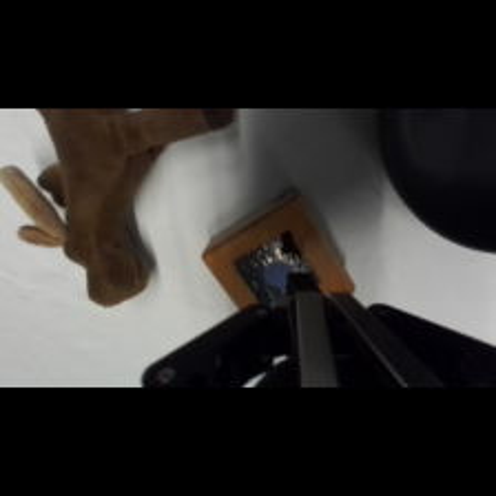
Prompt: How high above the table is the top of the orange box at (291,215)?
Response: It reaches 0.037 metres.

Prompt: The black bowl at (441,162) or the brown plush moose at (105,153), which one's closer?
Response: Looks like the brown plush moose.

